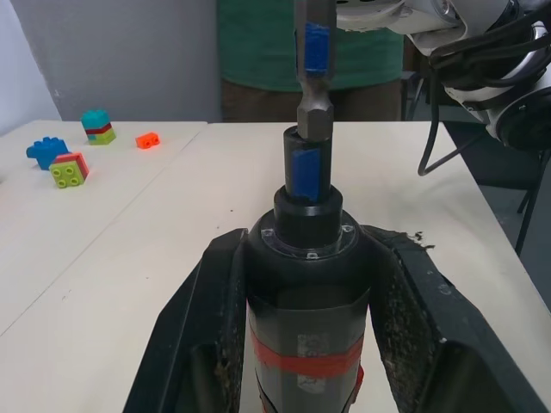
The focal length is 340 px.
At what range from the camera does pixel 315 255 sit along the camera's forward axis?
76 mm

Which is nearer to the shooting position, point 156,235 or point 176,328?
point 176,328

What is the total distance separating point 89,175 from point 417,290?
509 millimetres

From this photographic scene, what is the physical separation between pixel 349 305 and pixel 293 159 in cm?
3.6

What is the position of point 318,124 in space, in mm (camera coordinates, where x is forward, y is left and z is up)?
(69, -8, 17)

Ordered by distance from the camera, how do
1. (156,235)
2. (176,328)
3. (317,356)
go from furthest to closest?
(156,235)
(317,356)
(176,328)

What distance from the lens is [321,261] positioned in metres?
0.075

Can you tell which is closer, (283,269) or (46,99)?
(283,269)

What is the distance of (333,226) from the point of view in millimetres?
77

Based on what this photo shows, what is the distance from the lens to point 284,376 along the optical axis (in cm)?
8.9

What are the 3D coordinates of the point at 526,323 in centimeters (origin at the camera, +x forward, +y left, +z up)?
(24.9, -18.4, -8.6)

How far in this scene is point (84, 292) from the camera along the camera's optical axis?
0.293 meters

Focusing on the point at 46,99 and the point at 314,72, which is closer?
the point at 314,72

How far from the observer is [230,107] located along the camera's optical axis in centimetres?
76.9

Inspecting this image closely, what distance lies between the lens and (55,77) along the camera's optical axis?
0.768 meters

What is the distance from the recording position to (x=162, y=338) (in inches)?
2.39

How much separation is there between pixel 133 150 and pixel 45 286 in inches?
11.27

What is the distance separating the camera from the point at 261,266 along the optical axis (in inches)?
3.08

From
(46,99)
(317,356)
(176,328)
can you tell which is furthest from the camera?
(46,99)

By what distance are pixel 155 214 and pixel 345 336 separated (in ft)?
1.125

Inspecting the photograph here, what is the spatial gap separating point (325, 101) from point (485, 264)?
11.70 inches

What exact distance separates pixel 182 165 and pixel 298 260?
43.6 cm

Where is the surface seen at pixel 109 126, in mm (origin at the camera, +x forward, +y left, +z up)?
(578, 285, 139)
